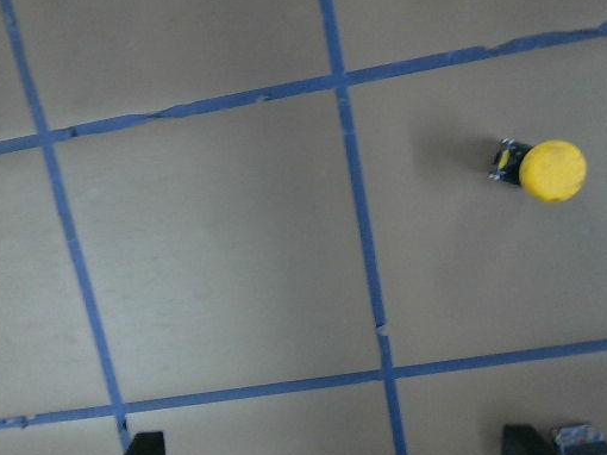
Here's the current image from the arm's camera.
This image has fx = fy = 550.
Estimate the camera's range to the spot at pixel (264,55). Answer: 0.41 meters
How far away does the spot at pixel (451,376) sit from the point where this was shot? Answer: 0.46 meters
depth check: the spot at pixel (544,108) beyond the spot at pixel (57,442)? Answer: no
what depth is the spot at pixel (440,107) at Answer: 0.41 meters
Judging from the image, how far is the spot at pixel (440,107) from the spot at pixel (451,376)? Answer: 0.22 meters
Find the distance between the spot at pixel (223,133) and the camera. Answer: 0.43 meters
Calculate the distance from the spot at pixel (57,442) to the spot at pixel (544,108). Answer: 0.49 meters
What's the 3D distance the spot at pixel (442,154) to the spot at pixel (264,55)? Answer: 0.15 meters
